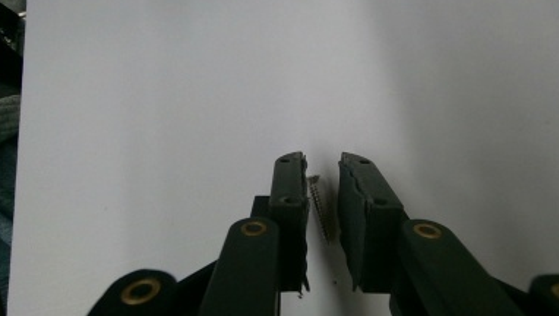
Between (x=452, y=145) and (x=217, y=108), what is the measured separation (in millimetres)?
94

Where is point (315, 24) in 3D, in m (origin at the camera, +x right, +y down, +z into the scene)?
(0.016, -0.059, 0.140)

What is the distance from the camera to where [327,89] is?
0.13m

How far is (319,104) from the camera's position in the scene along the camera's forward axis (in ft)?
0.42

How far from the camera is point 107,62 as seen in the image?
159 mm

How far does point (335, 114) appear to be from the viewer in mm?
125

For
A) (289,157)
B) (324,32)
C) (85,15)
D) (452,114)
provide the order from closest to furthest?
(289,157) → (452,114) → (324,32) → (85,15)

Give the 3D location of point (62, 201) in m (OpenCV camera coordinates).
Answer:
(-0.095, 0.019, 0.141)

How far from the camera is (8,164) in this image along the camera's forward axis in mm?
272

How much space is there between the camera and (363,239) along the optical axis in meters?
0.07

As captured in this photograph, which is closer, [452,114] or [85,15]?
[452,114]

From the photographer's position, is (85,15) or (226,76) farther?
(85,15)

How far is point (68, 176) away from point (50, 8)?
102mm

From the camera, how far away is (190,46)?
0.15 metres

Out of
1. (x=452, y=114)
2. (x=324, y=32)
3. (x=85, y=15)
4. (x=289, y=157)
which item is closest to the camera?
(x=289, y=157)

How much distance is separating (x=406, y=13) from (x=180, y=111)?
106 millimetres

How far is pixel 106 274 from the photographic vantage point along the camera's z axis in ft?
0.42

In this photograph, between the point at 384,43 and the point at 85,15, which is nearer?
the point at 384,43

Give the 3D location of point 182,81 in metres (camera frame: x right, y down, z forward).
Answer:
(-0.044, -0.035, 0.146)

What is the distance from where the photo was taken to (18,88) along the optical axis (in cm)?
38.9

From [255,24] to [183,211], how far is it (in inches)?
3.52

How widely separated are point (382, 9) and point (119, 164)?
0.435 ft

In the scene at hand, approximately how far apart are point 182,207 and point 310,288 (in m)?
0.06
